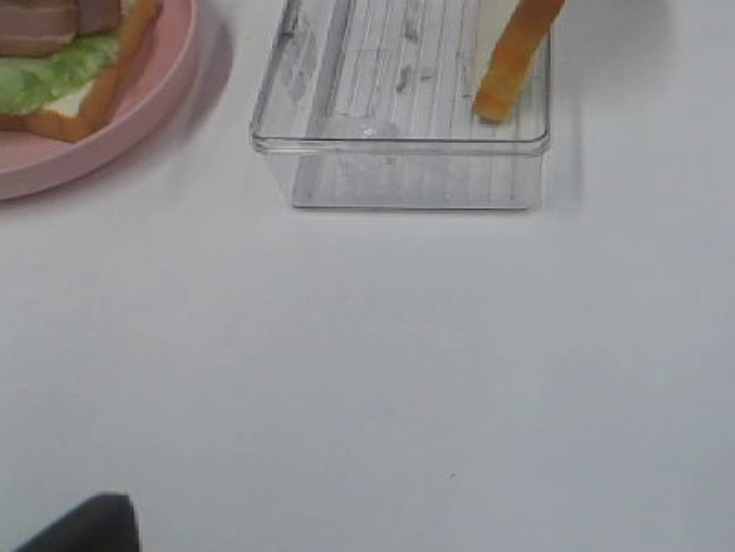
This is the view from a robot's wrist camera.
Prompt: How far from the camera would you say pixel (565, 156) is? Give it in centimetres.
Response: 43.4cm, roughly.

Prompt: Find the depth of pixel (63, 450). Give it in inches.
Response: It's roughly 14.8in from the lens.

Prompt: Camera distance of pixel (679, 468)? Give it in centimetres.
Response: Somewhere near 33.1cm.

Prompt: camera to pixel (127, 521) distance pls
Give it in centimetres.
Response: It's 11.8cm away.

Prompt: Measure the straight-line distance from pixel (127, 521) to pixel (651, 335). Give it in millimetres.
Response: Just about 290mm.

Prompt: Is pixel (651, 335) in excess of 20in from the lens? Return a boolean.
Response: false

